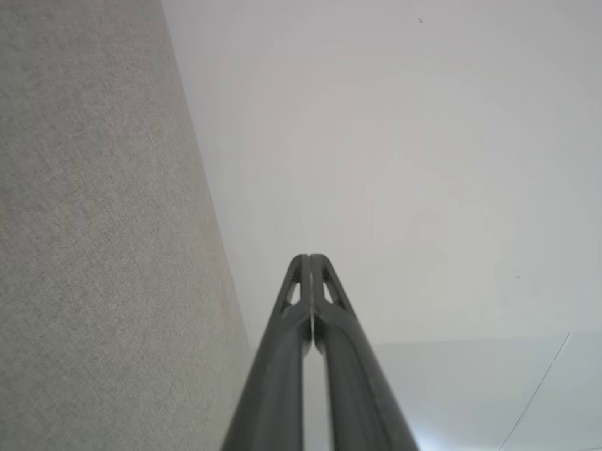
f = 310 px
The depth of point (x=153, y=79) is 0.294 meters.
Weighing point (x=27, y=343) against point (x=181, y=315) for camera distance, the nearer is point (x=27, y=343).
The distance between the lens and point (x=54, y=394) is 0.173 meters.
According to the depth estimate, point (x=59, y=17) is 0.186 meters from the camera.
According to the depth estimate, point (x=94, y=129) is 0.210 meters from the camera.
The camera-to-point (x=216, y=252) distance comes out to 0.440 meters.
